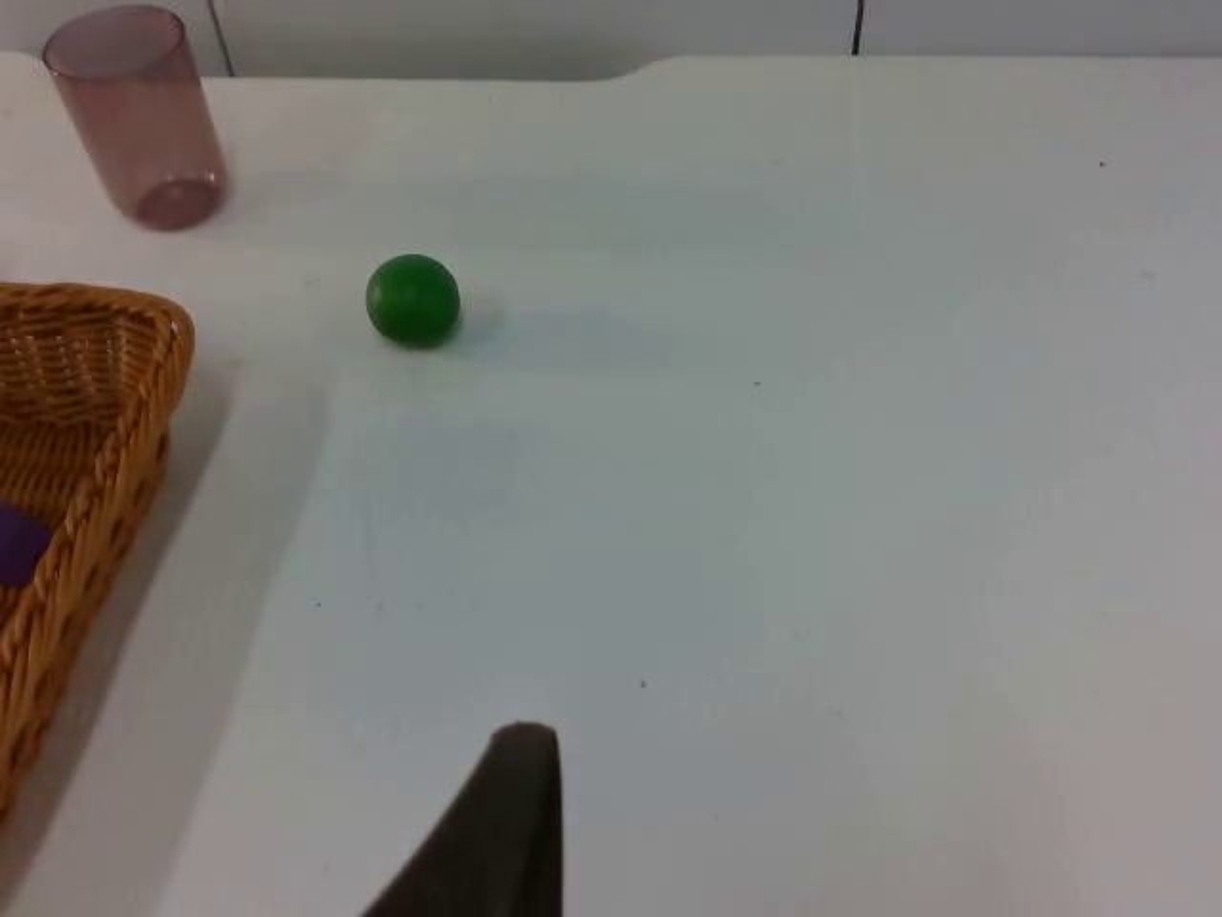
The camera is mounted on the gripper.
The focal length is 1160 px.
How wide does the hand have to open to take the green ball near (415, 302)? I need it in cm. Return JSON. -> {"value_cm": 4.5}
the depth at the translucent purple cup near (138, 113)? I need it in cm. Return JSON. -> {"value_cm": 59.6}
